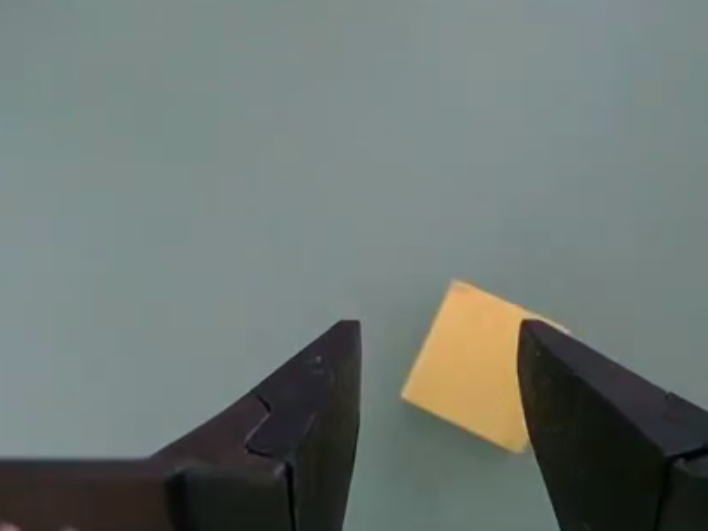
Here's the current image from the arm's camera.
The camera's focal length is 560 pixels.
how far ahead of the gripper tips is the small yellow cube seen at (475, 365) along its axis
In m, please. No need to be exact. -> 0.01m
